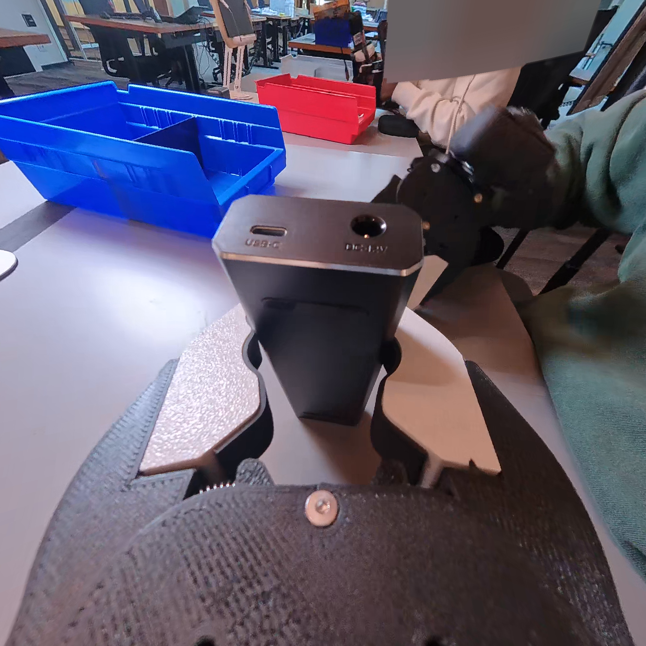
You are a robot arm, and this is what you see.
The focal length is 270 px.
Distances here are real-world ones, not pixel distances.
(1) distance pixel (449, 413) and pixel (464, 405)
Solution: Roughly 0.6 cm.
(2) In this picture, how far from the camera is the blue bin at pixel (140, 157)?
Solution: 27.6 cm, roughly.
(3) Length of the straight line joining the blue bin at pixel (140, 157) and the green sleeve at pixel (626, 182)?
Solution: They're about 50.0 cm apart.
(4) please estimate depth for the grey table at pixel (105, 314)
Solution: Around 25.4 cm.
